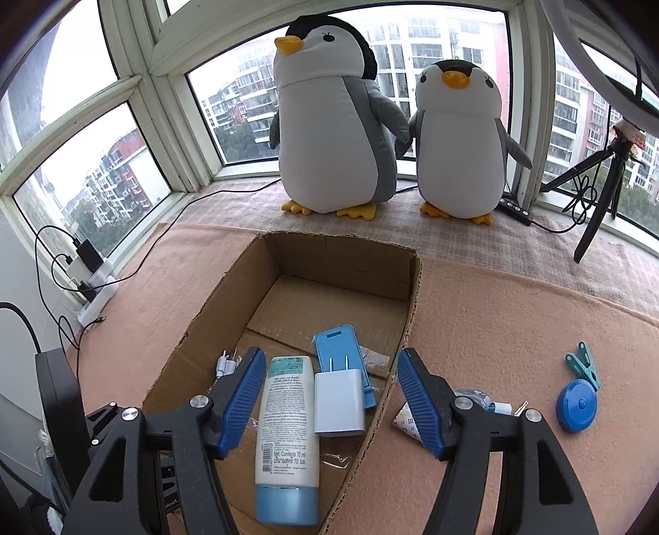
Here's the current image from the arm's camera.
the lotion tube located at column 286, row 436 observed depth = 6 inches
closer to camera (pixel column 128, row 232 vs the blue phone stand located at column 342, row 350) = The blue phone stand located at column 342, row 350
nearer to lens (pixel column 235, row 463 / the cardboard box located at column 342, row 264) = Pixel column 235, row 463
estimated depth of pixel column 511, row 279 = 9 inches
